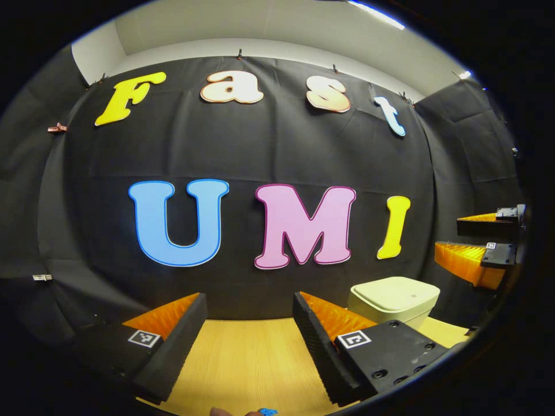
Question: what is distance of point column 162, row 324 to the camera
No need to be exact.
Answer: 0.07 m

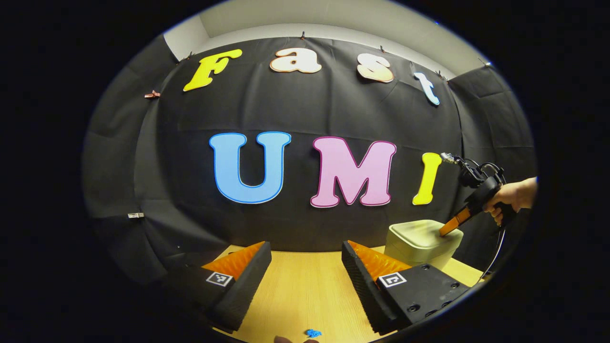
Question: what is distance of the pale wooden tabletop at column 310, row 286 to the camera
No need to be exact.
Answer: 0.43 m

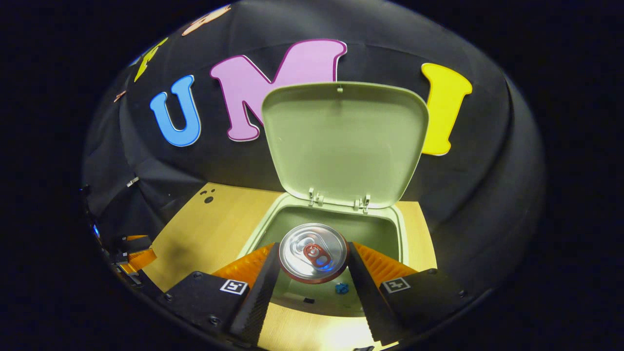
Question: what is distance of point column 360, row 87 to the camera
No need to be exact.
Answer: 0.12 m

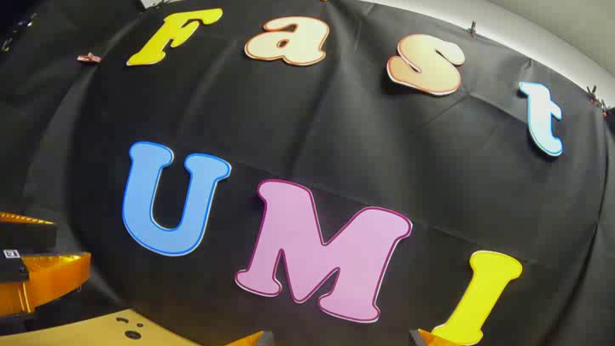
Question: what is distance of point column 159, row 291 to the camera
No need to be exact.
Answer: 0.64 m

